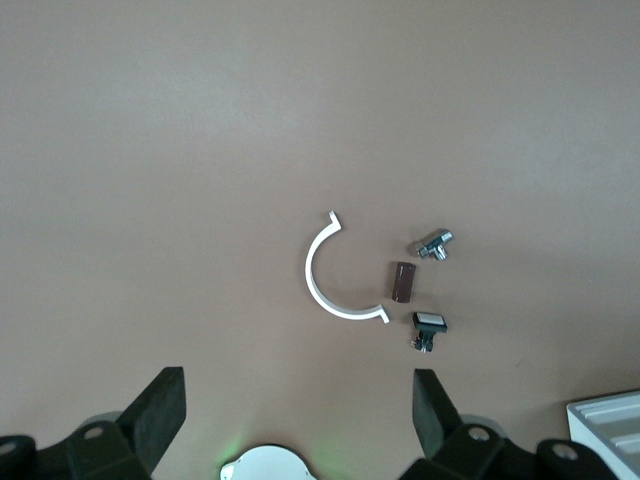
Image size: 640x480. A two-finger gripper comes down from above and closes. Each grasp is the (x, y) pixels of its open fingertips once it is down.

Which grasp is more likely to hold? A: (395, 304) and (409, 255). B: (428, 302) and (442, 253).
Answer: A

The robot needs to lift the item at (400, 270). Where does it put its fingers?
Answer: [[387, 278], [416, 282]]

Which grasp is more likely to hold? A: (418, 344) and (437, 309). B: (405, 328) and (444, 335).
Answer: B

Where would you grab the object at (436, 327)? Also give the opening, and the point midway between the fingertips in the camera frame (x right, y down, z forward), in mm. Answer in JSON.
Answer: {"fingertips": [[407, 327], [448, 327]], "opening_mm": 69, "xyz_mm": [174, 138, 643]}

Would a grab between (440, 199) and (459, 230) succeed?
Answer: No

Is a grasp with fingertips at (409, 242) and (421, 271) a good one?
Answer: No

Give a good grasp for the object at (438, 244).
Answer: [[426, 232], [446, 261]]

